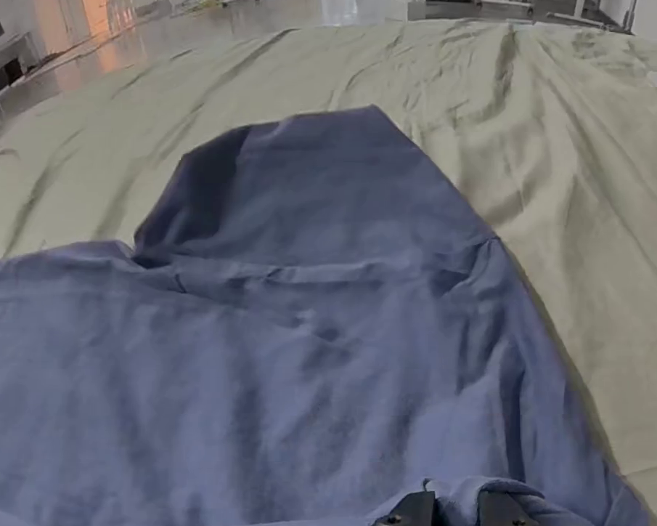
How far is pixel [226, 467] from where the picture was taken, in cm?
About 16.1 cm.

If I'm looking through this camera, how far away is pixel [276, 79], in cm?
About 48.7 cm.

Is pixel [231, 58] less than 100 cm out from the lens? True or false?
True.

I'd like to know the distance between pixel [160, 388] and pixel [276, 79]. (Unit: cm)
About 40.4 cm.

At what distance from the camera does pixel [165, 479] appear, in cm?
About 16.4 cm.

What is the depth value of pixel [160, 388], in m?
About 0.200 m.

